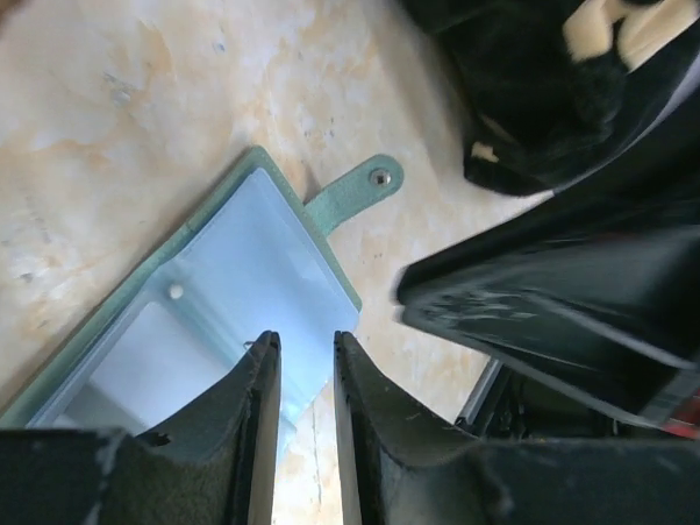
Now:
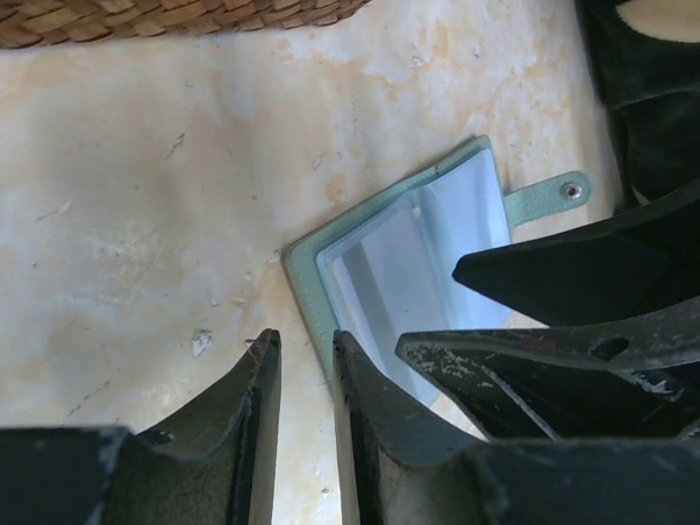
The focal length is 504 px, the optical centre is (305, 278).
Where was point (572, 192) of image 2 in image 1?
[381, 180]
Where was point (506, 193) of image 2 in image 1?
[309, 199]
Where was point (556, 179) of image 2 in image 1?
[360, 169]
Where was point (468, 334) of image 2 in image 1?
moved
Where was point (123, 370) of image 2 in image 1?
out of view
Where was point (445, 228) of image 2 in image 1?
[224, 291]
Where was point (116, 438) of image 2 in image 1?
on the gripper
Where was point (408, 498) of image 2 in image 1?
on the gripper
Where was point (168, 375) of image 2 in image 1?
out of view
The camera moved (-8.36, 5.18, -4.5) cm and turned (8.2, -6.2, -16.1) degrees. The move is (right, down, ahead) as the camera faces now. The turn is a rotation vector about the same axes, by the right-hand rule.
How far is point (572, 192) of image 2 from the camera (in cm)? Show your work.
Same point in image 1: (381, 180)
Lens distortion: small
With the camera's turn undone = (381, 180) rotated by (-8.2, 6.2, 16.1) degrees = (450, 284)
Disparity in x = 450 - 572 = -122 px
Pixels from centre = 450 - 305 = 145 px
Depth = (focal length · move right - pixels from centre · move ahead) / disparity = (504 · (-8.36) - 145 · (-4.5)) / (-122) = (-4213.44 - (-652.5)) / (-122) = -3560.94 / (-122) = 29.2 cm
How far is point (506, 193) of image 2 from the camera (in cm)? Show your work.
Same point in image 1: (309, 199)
Lens distortion: small
With the camera's turn undone = (309, 199) rotated by (-8.2, 6.2, 16.1) degrees = (375, 282)
Disparity in x = 375 - 506 = -131 px
Pixels from centre = 375 - 305 = 70 px
Depth = (focal length · move right - pixels from centre · move ahead) / disparity = (504 · (-8.36) - 70 · (-4.5)) / (-131) = (-4213.44 - (-315)) / (-131) = -3898.44 / (-131) = 29.8 cm
